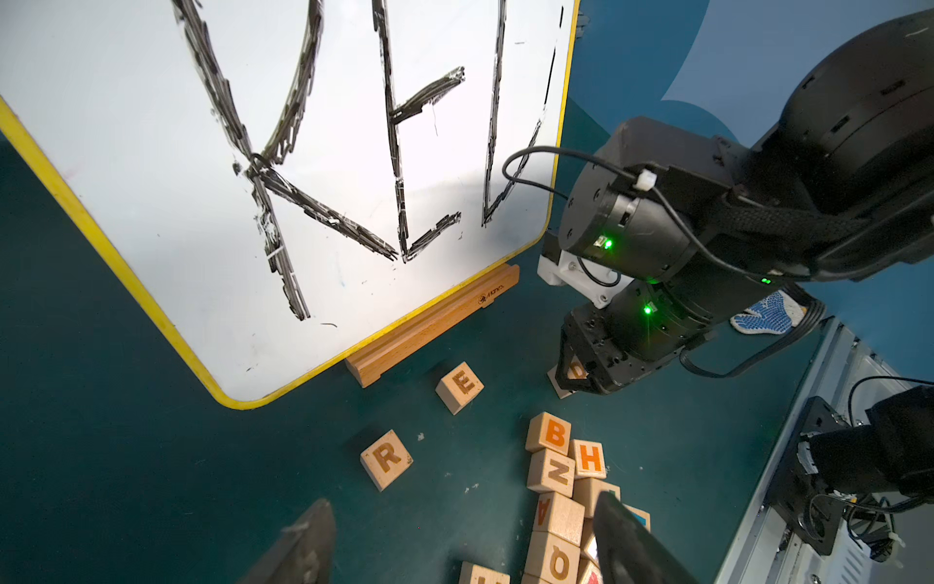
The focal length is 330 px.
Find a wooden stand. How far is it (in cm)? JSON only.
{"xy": [374, 359], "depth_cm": 25.3}
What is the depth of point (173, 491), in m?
0.228
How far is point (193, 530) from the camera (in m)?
0.222
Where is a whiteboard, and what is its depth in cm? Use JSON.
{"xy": [222, 142], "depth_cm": 15.1}
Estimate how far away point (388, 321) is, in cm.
26.4
